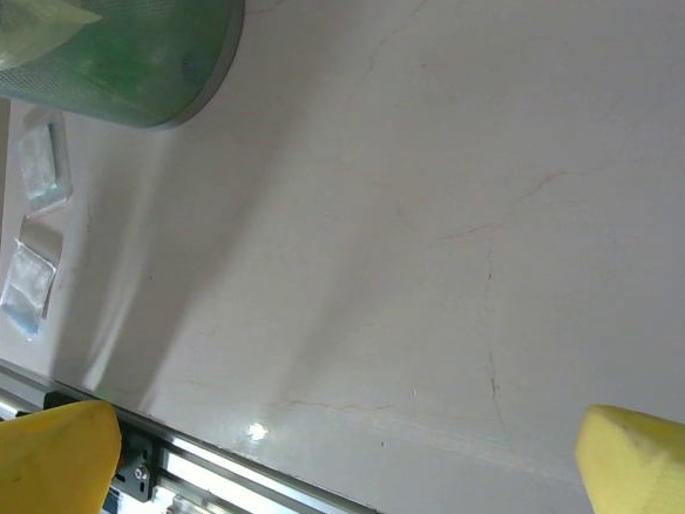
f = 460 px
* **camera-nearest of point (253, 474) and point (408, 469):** point (408, 469)
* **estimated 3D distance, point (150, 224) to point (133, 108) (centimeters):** 12.3
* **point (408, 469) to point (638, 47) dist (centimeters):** 32.4
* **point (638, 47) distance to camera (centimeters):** 28.1
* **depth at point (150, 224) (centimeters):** 48.8
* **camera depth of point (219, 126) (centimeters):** 44.4
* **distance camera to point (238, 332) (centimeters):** 42.7
